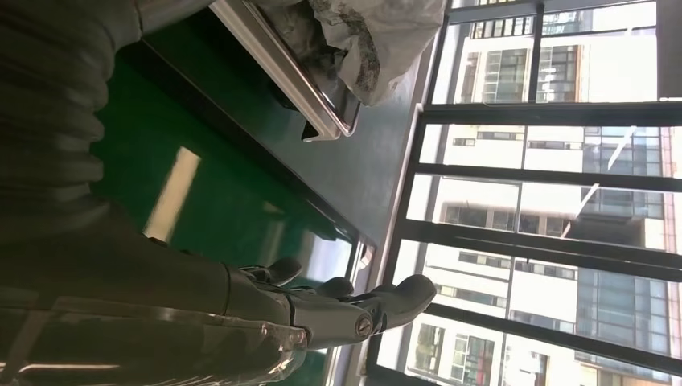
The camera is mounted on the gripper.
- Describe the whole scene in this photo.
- A dark robotic hand reaches in from the left over a shiny green surface with a grey border, and a light-rimmed container holding crumpled packaging sits near the top. On the right, large windows with dark frames look out on pale buildings in bright daylight. The view is turned on its side.
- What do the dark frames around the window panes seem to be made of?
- Dark painted metal
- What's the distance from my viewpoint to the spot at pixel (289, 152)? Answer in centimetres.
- 39.1 centimetres
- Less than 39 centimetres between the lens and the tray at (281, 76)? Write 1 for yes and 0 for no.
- 1
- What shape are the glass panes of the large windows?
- The window panes are rectangular.
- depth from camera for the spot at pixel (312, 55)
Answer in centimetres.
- 26.7 centimetres
